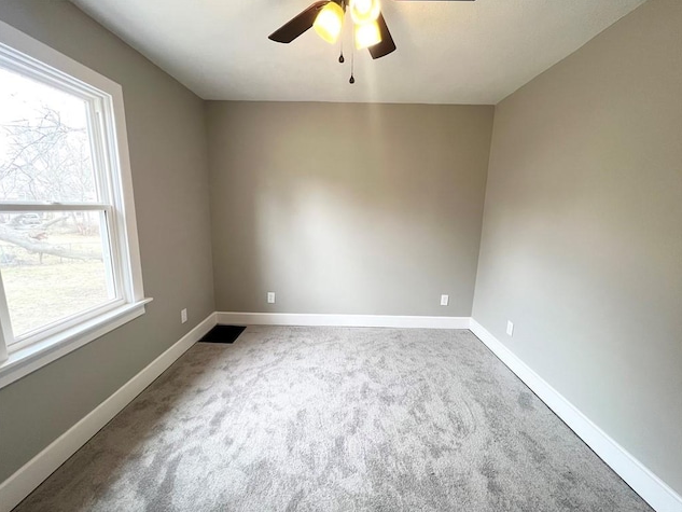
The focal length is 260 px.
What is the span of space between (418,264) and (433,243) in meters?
0.29

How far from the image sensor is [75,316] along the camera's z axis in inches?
60.4

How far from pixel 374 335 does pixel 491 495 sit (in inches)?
65.1

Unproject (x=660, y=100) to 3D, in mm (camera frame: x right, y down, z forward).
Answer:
(1552, -754, 1242)

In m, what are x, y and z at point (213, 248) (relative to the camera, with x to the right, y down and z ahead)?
(-1.44, -0.09, 2.93)

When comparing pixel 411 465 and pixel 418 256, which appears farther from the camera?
pixel 418 256

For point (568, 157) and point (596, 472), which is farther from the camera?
point (568, 157)

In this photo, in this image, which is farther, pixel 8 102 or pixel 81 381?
pixel 81 381

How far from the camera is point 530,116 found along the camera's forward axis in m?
2.12

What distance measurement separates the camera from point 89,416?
152 cm

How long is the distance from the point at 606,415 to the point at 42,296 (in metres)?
3.21

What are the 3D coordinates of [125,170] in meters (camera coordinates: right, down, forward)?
(-1.45, -0.58, 1.74)

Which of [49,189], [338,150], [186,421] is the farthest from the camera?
[338,150]

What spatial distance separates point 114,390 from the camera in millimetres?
1698

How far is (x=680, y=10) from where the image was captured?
3.81 ft

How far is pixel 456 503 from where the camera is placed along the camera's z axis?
123 cm

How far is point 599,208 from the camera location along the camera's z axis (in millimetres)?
1548

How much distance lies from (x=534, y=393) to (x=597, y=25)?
8.05 ft

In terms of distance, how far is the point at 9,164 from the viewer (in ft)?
3.99

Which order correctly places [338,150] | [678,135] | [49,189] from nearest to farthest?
1. [678,135]
2. [49,189]
3. [338,150]

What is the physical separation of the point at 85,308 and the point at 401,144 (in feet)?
9.58

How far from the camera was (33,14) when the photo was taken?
1223 mm

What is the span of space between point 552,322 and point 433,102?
227 centimetres
